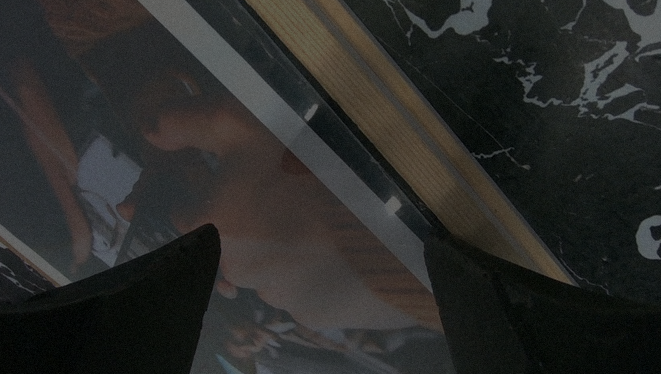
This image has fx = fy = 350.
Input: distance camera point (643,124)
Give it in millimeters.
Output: 112 millimetres
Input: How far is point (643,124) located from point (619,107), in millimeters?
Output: 10 millimetres
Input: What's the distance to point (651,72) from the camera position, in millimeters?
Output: 105 millimetres
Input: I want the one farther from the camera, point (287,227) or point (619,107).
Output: Point (287,227)
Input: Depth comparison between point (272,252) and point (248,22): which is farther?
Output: Point (272,252)
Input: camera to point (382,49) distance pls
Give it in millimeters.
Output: 127 millimetres
